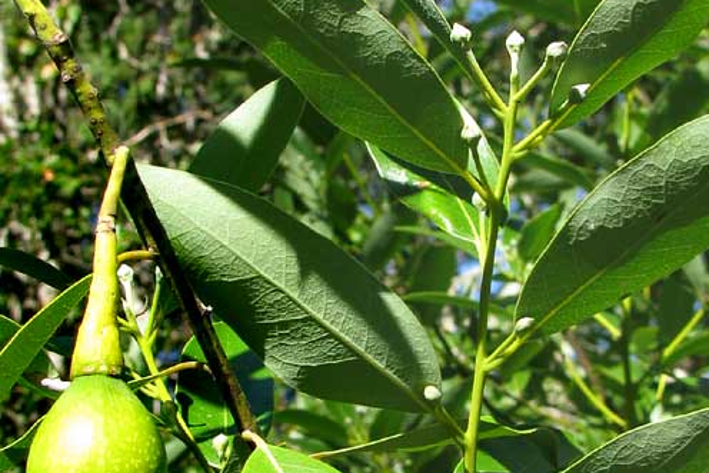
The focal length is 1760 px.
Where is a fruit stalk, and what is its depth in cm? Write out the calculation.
Position in the image: (102, 289)
Edges: (93, 372), (119, 146)
Span in pixels = √((119 − 93)² + (372 − 146)²) = 227 px
Physical span ≈ 3.2 cm
Distance = focal length × physical span ÷ span in pixels = 1760 × 3.2 ÷ 227 = 24.8 cm
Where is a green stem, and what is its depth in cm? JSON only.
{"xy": [482, 377], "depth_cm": 27.3}
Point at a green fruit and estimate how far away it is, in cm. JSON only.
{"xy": [97, 465], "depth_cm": 23.5}
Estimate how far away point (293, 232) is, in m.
0.26
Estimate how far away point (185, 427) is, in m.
0.30
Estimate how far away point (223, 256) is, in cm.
26.1
